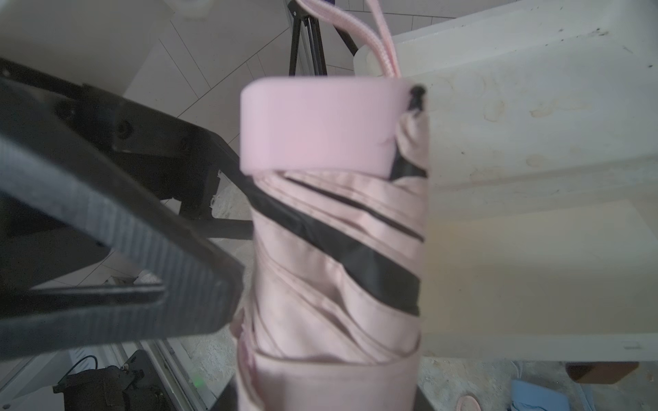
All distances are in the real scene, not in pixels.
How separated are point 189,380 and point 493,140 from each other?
1.796 feet

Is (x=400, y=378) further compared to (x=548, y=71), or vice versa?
(x=548, y=71)

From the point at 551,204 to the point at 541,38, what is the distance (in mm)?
200

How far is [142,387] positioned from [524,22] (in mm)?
712

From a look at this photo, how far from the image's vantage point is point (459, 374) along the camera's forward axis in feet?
1.061

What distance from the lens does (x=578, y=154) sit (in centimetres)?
18.4

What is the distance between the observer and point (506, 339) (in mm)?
148

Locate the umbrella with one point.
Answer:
(334, 249)

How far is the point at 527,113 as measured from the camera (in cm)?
21.8

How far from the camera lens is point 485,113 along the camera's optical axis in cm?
23.2

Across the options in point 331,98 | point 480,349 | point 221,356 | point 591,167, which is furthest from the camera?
point 221,356

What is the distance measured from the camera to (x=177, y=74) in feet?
1.600

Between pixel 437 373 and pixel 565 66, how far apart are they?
0.371m

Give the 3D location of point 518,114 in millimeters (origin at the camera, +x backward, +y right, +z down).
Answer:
(-220, 190, -92)

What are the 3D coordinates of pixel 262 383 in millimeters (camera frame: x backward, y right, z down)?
(-65, -16, 44)

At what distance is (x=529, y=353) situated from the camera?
14.3 cm

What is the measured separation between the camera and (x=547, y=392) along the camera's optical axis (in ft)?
0.909

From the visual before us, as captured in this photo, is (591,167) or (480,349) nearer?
(480,349)
